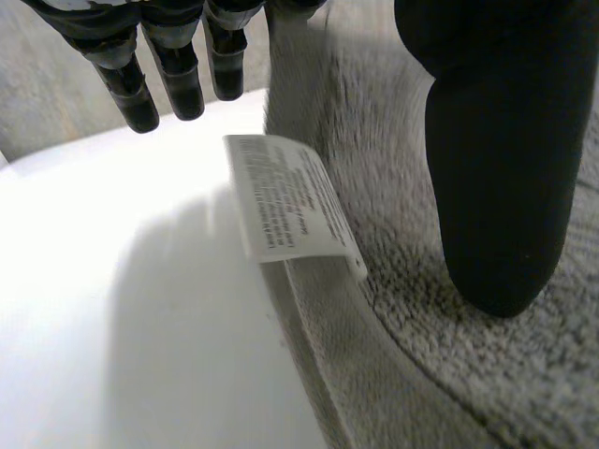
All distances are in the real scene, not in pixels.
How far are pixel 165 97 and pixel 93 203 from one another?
223mm

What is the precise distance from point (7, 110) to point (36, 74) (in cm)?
6.3

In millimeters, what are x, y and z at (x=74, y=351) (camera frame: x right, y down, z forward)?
(-149, 82, 240)

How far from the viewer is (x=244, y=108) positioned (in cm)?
49.4

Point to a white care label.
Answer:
(289, 201)

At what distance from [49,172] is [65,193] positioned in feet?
0.186

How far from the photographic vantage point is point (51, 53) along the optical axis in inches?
18.06

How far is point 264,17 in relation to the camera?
50.5 cm

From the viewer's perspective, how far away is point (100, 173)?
401 mm

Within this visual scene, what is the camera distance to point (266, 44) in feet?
1.719

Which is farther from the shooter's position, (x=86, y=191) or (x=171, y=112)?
(x=171, y=112)

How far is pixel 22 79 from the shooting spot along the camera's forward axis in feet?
1.518

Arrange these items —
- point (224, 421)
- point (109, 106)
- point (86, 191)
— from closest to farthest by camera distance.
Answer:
1. point (224, 421)
2. point (86, 191)
3. point (109, 106)

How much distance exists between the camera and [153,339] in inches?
9.56

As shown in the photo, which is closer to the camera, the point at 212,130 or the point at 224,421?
the point at 224,421

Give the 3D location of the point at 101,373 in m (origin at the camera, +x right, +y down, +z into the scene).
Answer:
(-0.124, 0.091, 0.227)

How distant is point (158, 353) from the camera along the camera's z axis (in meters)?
0.235

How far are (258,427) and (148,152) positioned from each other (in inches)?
13.47
